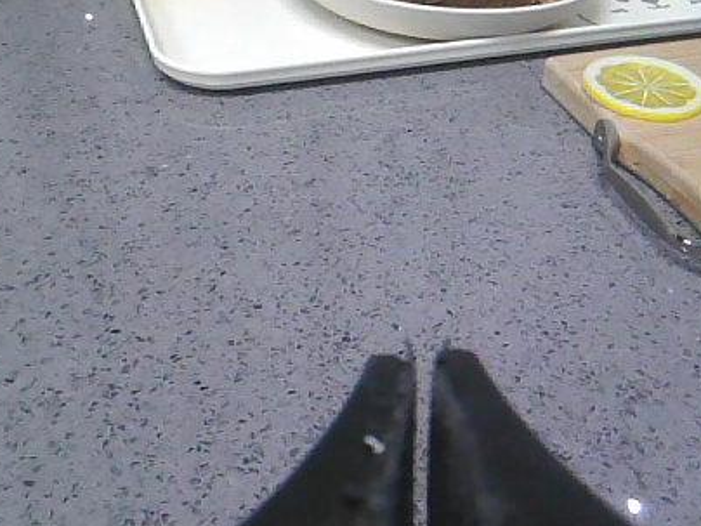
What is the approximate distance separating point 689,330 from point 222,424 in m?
0.157

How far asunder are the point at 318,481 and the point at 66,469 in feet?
0.576

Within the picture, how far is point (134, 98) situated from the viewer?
403 millimetres

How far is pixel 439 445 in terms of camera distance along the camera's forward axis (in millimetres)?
105

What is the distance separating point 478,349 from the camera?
0.276 metres

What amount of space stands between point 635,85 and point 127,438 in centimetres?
27.4

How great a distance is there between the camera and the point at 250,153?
1.201 ft

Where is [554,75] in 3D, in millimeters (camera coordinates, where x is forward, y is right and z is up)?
(411, 101, 93)

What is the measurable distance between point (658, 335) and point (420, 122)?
0.520 feet

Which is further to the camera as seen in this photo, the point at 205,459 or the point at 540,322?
the point at 540,322

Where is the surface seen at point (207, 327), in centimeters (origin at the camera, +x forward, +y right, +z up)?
(28.4, -4.6, -2.1)

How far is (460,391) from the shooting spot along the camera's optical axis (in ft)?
0.341

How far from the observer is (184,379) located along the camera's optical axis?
267 mm

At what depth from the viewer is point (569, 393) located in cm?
26.4

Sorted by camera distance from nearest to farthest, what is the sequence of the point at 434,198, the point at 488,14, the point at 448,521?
the point at 448,521 → the point at 434,198 → the point at 488,14

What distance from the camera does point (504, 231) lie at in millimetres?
324

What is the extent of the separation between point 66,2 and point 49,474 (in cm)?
32.8

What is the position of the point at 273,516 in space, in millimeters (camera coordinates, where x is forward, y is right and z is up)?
(80, -7, -23)

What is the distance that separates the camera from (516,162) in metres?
0.366

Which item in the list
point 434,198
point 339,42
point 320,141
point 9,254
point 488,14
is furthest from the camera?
point 339,42

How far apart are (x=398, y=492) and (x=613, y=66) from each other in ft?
1.174

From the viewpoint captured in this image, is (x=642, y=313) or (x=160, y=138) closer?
(x=642, y=313)

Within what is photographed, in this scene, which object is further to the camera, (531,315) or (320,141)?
(320,141)
